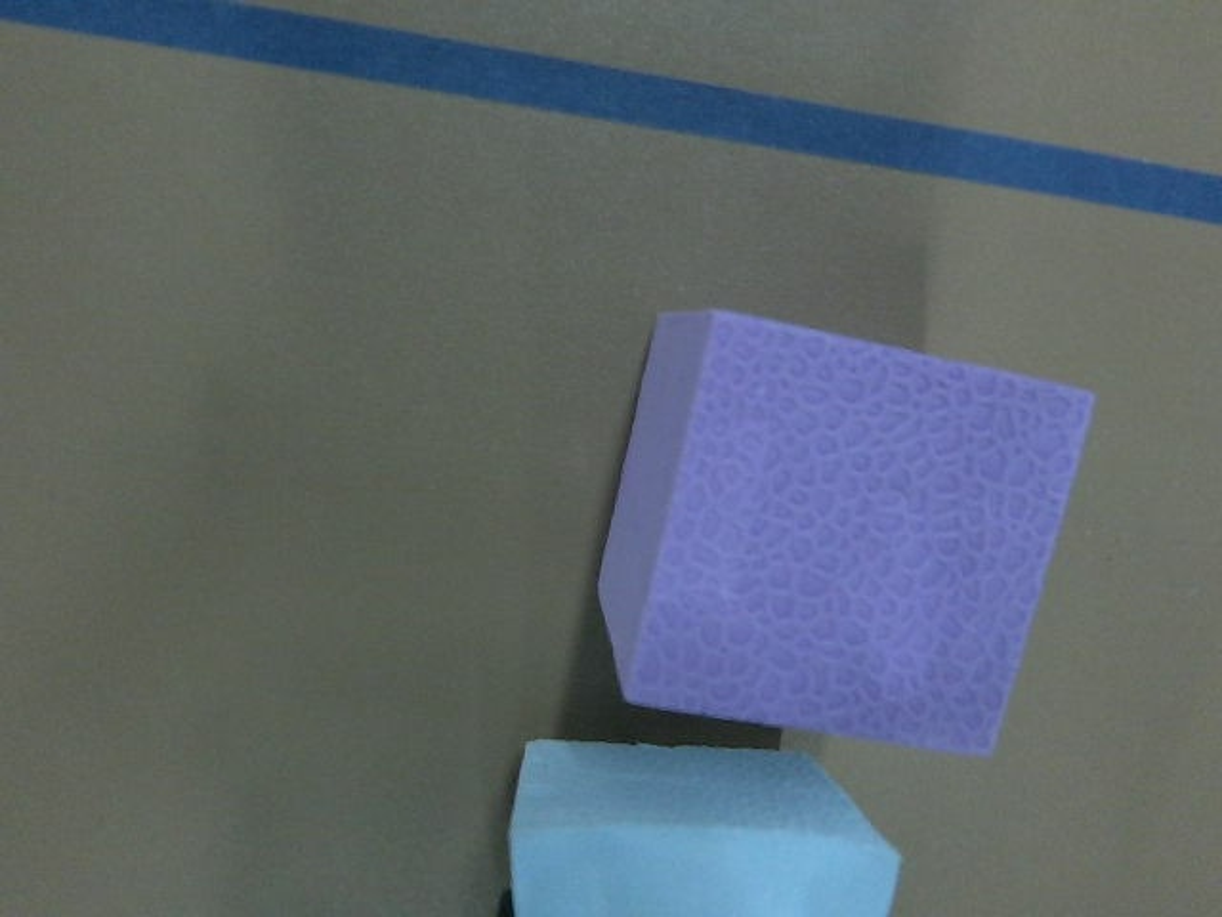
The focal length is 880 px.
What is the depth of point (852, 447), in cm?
13.0
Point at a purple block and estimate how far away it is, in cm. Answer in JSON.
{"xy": [842, 505], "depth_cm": 13.1}
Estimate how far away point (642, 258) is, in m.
0.181
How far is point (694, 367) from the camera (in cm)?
13.2
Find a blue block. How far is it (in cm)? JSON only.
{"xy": [621, 830], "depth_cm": 13.9}
